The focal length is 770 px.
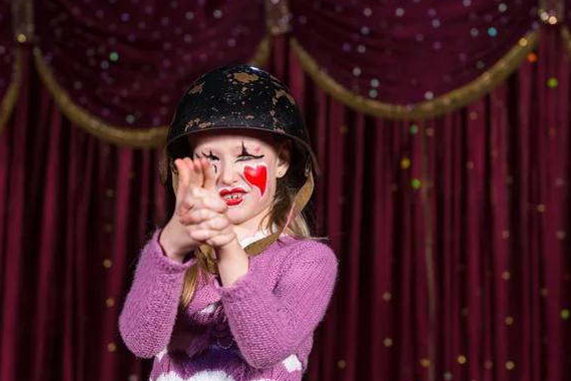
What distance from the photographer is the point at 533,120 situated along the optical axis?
2.95 meters

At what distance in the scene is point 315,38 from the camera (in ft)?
9.69

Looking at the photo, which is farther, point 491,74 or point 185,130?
point 491,74

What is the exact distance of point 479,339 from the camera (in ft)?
9.60

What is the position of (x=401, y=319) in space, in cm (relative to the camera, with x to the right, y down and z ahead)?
(44, 49, 294)

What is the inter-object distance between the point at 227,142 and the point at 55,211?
195cm

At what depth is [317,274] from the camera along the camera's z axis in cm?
129

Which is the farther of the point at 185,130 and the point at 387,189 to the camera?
the point at 387,189

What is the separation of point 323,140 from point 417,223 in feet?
1.58

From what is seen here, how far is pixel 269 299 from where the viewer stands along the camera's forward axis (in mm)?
1101

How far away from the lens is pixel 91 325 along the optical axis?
122 inches

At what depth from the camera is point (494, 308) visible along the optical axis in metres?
2.92

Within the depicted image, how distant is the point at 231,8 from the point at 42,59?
31.6 inches

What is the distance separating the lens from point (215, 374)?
1298mm

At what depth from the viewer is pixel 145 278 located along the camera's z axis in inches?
44.8

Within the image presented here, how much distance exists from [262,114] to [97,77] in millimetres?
1871

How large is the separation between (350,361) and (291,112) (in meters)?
1.77

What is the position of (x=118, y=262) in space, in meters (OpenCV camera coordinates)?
(-0.67, 0.29, 3.08)

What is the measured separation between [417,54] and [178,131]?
5.76 ft

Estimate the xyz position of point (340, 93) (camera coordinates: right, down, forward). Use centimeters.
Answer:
(21, -37, 293)
